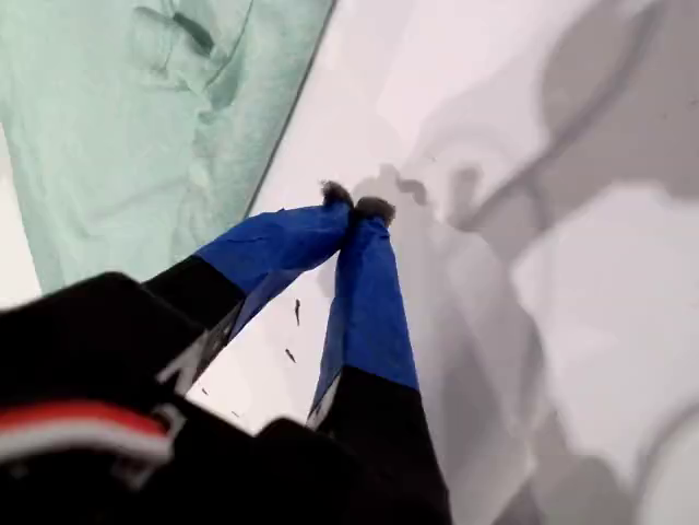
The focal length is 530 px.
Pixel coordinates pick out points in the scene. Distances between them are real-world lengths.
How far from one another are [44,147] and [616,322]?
340 mm

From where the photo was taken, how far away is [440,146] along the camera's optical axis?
0.192m

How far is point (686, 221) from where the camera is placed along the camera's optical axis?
0.496 ft

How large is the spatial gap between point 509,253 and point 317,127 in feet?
0.312

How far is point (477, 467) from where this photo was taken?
19.2cm

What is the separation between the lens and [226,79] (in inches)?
9.63

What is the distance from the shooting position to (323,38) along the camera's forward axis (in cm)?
21.8

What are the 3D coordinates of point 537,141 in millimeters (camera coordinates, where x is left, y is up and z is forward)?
(-61, 39, 173)

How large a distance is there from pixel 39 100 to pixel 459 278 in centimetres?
29.8

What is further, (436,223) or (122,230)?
(122,230)

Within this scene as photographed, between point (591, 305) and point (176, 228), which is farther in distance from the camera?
point (176, 228)

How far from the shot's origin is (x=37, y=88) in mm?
342

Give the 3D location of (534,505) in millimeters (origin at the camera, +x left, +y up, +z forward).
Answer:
(-63, -82, 182)

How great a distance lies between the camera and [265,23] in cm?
23.2

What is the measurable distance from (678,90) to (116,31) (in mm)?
269

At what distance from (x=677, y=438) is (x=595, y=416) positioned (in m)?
0.022

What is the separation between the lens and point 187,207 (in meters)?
0.262

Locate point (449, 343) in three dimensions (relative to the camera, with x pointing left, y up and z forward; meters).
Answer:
(-0.038, -0.030, 0.195)

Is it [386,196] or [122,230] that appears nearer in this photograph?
[386,196]

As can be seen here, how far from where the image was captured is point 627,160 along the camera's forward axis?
0.521ft

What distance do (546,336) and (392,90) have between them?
0.104m
